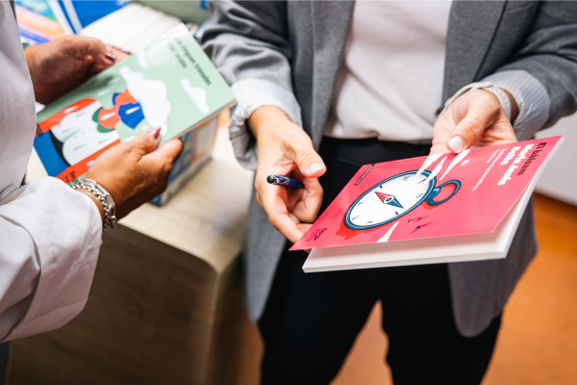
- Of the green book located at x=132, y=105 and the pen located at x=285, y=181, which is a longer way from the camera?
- the green book
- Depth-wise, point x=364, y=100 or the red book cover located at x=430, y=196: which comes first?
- the red book cover located at x=430, y=196
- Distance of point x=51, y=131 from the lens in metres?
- 0.620 m
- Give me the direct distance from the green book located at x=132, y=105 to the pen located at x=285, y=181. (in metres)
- 0.229 m
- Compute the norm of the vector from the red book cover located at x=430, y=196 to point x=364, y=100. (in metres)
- 0.195 m
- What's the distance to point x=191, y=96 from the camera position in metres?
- 0.618 m
